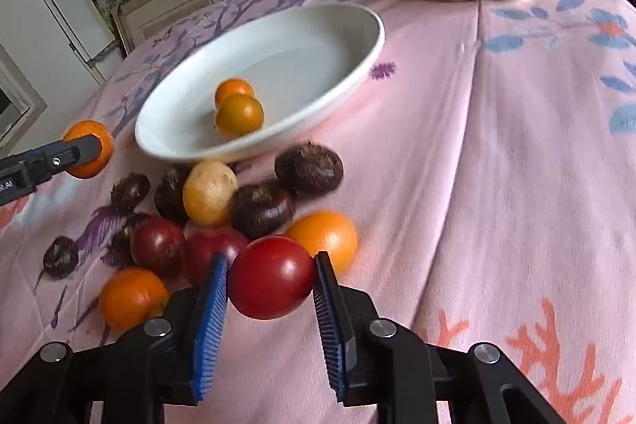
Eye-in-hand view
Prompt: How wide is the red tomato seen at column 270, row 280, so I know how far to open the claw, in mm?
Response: 30 mm.

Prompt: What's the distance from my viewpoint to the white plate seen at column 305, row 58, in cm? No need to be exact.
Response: 35 cm.

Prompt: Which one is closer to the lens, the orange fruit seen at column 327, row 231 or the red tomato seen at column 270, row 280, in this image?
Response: The red tomato.

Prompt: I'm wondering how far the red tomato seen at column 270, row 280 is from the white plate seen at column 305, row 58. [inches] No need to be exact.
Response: 11 in.

